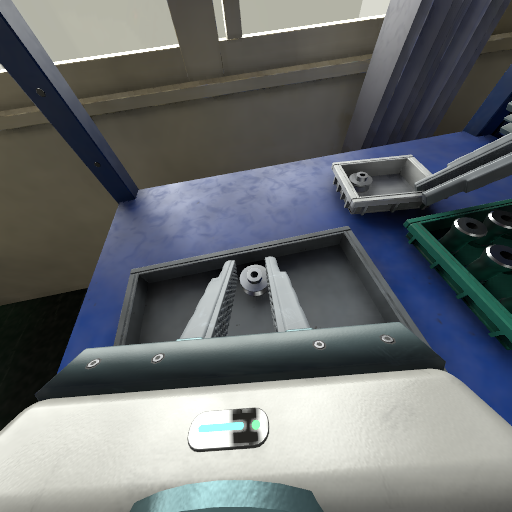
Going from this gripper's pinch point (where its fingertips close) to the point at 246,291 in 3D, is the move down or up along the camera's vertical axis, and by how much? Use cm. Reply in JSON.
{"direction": "down", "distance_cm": 3.3}

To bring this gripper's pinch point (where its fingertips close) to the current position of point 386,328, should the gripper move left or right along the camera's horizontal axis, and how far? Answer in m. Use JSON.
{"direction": "right", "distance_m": 0.055}

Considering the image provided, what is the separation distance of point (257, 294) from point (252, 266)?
3.8 cm

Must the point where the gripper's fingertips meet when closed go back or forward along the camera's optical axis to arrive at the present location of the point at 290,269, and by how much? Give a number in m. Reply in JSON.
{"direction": "forward", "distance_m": 0.061}

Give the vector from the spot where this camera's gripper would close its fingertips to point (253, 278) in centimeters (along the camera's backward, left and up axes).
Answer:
(-3.0, -0.2, -1.4)

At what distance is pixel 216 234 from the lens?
12.77 inches

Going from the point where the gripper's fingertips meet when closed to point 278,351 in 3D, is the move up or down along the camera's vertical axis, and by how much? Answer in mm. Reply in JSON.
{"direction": "down", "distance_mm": 19}

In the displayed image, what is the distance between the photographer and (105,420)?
4.9 centimetres

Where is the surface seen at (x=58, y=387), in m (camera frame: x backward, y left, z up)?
(-0.061, 0.064, -0.043)

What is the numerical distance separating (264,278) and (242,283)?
2.9 centimetres

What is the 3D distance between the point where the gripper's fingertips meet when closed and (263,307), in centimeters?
6.2

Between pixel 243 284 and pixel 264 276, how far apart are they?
0.096 ft

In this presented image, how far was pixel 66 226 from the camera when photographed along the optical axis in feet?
3.361

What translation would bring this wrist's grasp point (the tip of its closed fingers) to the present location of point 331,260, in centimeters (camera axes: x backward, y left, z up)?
(-6.4, -11.5, 0.8)

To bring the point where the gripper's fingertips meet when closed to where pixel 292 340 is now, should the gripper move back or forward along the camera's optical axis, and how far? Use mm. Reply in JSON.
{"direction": "back", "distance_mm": 137}

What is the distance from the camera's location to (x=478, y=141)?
1.407 feet

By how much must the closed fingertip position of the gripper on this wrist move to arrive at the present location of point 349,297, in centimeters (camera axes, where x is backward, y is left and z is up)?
(-3.1, -12.4, -3.8)

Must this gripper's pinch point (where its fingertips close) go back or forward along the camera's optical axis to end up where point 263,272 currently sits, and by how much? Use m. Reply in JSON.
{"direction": "forward", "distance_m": 0.043}

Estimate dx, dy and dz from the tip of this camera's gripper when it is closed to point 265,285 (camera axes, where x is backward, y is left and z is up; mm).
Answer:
(-32, -17, -23)

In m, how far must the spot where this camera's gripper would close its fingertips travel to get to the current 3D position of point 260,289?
0.042
